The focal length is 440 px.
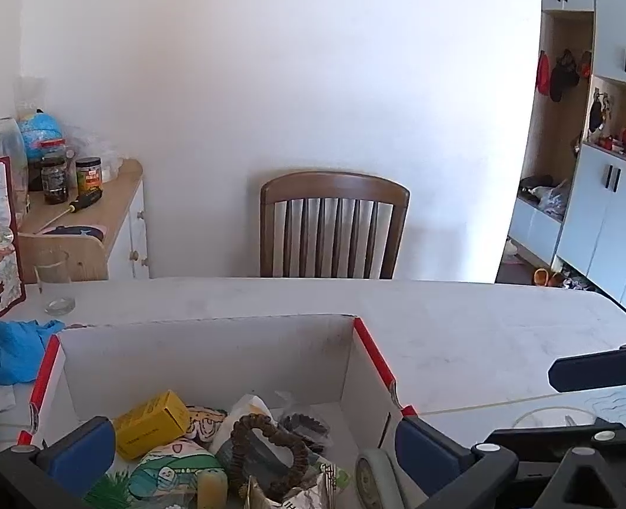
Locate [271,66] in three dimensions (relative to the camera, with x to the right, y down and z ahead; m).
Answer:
(-0.102, -0.530, 1.159)

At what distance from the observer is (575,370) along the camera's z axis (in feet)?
0.670

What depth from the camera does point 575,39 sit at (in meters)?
2.581

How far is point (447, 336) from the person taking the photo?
595 mm

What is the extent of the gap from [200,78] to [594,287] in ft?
8.384

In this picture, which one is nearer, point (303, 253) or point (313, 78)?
point (313, 78)

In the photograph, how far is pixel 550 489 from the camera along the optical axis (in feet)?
0.226

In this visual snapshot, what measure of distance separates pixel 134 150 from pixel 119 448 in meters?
1.007

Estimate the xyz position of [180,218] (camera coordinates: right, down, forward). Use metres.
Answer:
(-0.389, -0.114, 1.267)

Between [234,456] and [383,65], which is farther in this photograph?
[383,65]

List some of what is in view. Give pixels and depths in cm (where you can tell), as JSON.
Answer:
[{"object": "brown bead bracelet", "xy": [269, 450]}, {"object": "foil packet", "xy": [290, 508], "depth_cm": 26.1}, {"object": "yellow box", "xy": [149, 415], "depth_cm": 32.1}, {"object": "white table", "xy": [466, 328], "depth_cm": 62.2}, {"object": "red cardboard box", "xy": [373, 355], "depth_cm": 36.5}, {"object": "wooden chair", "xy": [334, 222], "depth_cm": 133.7}]

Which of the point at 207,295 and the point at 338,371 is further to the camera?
the point at 207,295

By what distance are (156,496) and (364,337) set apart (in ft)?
0.725

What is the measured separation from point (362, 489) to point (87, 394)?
10.52 inches

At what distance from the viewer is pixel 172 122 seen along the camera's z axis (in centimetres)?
115.2

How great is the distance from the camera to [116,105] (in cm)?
108.8

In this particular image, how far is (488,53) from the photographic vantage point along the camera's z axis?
50.30 inches

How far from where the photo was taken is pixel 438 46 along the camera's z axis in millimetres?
1239
